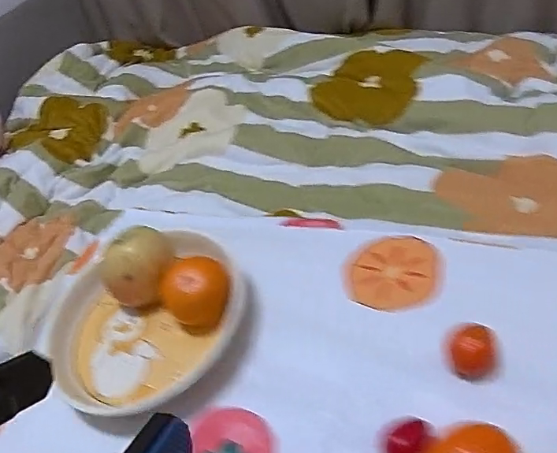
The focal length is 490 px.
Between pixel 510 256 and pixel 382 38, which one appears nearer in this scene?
pixel 510 256

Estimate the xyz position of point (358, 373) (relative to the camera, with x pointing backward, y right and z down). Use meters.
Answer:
(-0.334, 0.056, 0.106)

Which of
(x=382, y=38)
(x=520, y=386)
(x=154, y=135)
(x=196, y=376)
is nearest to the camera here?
(x=520, y=386)

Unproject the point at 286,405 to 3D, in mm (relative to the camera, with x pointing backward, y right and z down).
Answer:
(-331, 3, 127)

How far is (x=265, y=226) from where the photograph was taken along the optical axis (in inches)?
19.47

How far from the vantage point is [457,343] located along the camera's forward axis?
303mm

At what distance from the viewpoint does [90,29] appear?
1617mm

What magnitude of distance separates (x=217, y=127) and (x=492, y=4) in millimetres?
805

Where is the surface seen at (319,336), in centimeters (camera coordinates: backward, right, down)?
(-36.9, 3.1, 8.5)

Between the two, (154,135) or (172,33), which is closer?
(154,135)

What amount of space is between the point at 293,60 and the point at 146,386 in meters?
0.995

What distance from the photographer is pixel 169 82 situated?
4.403ft

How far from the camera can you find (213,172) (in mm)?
922

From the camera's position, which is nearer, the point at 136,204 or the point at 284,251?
the point at 284,251

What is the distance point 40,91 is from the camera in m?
1.254

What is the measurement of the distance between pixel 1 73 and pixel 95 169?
1.954 ft

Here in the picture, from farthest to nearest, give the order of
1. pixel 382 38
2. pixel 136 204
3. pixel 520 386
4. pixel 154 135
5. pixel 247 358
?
pixel 382 38 > pixel 154 135 > pixel 136 204 > pixel 247 358 > pixel 520 386

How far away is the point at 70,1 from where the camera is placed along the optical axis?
1491mm

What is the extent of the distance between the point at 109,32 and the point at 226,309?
62.12 inches

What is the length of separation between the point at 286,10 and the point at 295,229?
3.506ft

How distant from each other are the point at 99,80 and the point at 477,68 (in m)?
1.035

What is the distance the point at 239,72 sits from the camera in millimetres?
1286

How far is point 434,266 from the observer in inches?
15.39
